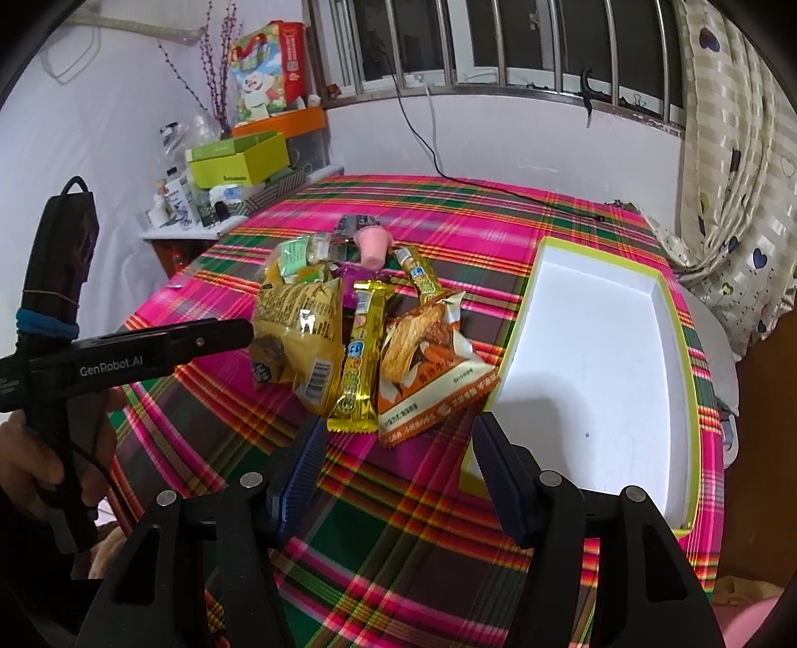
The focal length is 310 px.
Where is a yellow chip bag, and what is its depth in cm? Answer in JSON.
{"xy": [297, 322], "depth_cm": 19.0}
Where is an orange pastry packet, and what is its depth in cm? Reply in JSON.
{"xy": [433, 374], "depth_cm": 17.2}
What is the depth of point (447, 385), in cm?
16.8
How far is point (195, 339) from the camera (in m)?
0.139
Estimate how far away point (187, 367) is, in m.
0.269
